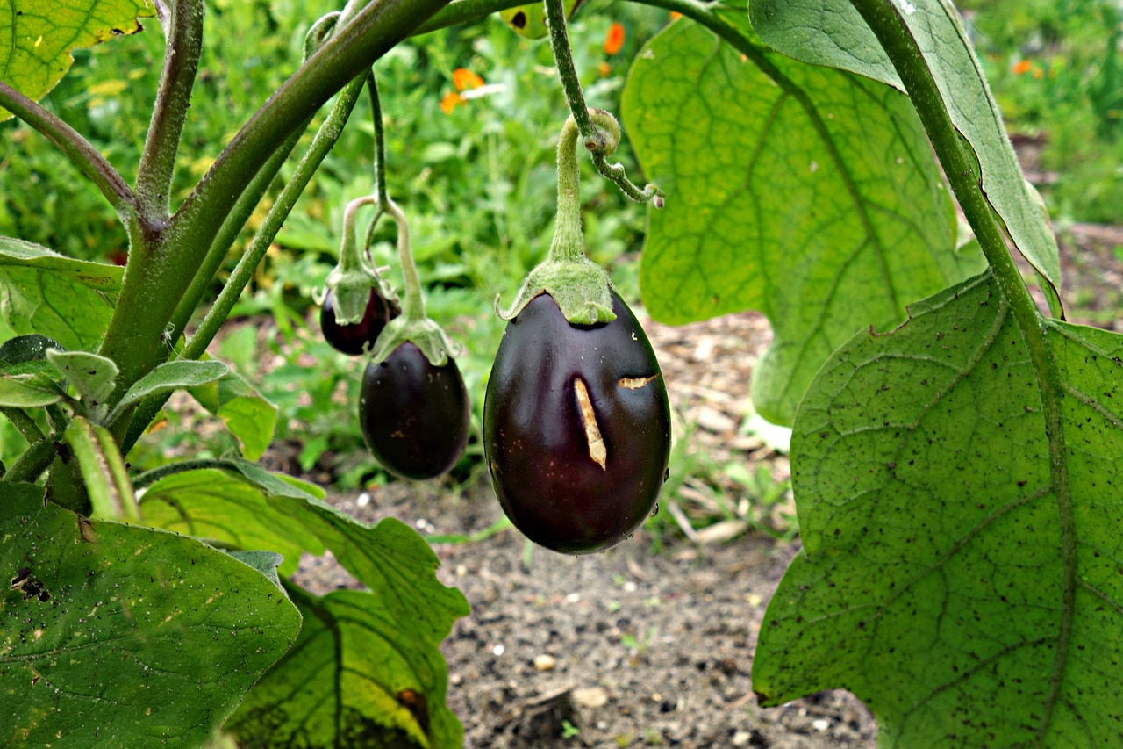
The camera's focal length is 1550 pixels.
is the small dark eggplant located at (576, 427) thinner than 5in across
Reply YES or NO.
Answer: YES.
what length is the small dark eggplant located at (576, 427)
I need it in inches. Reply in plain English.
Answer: Approximately 3.4in.
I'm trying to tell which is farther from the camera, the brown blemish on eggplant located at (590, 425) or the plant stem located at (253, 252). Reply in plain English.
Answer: It's the plant stem.
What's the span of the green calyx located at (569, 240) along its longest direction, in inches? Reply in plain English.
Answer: Maybe 2.9in.
